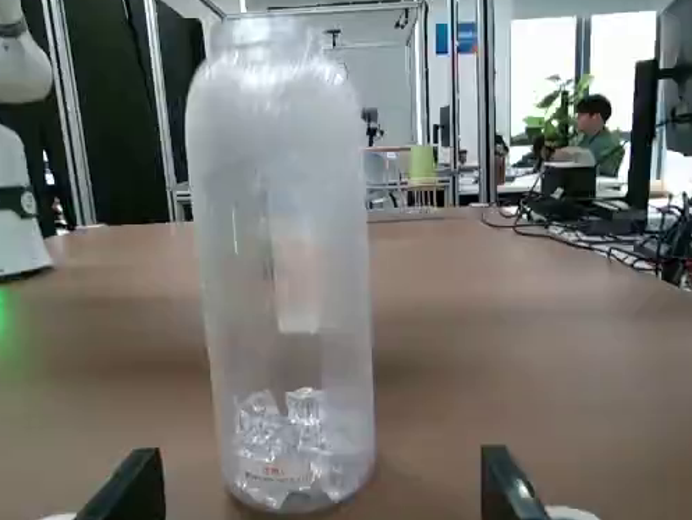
Operator: need to line up on the bottle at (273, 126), how much each way
(in inches)
Robot: Left 1.1 inches, up 4.1 inches.
Operator: If the end effector travels 3 inches straight along where it's pointed, does it stop short of the bottle?
Robot: Yes.
